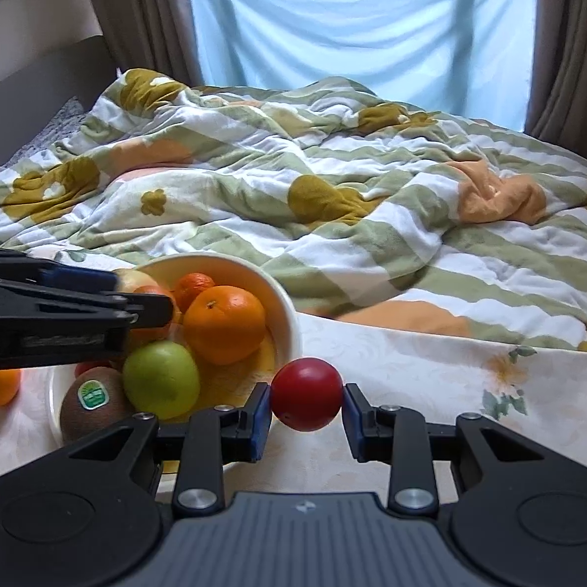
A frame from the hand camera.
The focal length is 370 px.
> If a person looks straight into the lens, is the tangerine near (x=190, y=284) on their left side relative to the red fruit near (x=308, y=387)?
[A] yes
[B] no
[B]
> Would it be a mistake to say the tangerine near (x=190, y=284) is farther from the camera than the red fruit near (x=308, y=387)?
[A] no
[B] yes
[A]
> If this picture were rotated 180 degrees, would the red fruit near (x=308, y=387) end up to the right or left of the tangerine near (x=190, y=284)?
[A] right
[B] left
[B]
